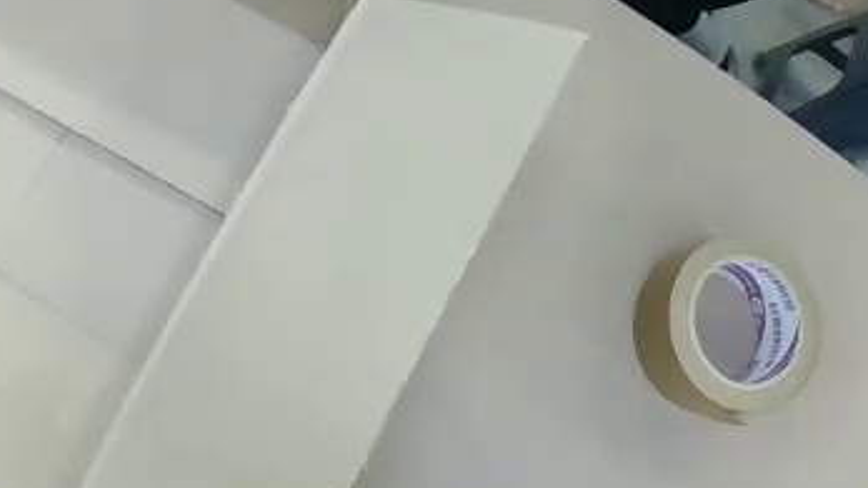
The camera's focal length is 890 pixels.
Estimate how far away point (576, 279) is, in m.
0.554
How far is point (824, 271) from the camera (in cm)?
59.5
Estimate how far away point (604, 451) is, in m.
0.549
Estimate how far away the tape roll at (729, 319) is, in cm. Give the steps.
Real span ≈ 10.7 cm
Opposite edges: (705, 413), (747, 246)
Span in the image = √((747 − 705)² + (413 − 246)²) = 172 px
Depth = focal length × real span / span in the image = 890 × 10.7 / 172 = 55.4 cm
